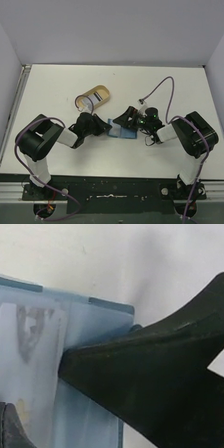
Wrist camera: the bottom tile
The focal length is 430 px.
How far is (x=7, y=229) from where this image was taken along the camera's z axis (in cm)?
15.6

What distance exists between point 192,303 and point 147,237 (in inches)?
2.59

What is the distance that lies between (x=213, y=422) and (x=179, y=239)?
17.0 cm

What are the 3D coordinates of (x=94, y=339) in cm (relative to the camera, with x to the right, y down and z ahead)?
(-1.0, 0.2, 21.8)

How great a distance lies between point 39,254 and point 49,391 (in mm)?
59

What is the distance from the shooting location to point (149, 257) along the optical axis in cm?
29.8

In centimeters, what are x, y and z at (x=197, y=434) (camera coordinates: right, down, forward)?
(4.1, 5.0, 23.0)

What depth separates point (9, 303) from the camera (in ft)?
0.491

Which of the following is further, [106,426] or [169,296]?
[169,296]

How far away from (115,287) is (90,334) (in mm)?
50

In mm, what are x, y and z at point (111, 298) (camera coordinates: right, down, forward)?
(-2, -21, 249)

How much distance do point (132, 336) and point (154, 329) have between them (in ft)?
0.055

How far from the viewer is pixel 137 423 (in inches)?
8.96

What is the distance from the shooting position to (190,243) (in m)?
0.380

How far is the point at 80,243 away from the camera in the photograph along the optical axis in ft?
0.685

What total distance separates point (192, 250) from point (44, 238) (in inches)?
9.14

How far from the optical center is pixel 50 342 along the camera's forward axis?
0.181 metres

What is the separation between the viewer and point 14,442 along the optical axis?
100 millimetres

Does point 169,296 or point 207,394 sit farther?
point 169,296

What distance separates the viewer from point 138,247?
0.279m
